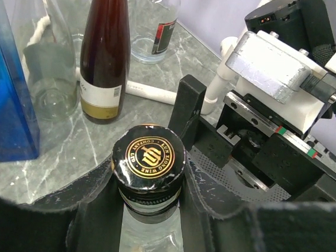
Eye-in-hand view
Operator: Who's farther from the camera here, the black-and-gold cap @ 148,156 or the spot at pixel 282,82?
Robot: The spot at pixel 282,82.
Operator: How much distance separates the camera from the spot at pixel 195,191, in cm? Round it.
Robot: 9 cm.
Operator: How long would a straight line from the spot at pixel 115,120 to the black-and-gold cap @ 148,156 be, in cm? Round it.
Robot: 38 cm.
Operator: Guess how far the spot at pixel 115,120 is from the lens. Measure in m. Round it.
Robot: 0.48 m.
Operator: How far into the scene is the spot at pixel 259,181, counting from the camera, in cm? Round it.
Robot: 24 cm.
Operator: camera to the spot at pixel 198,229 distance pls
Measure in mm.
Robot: 67 mm.
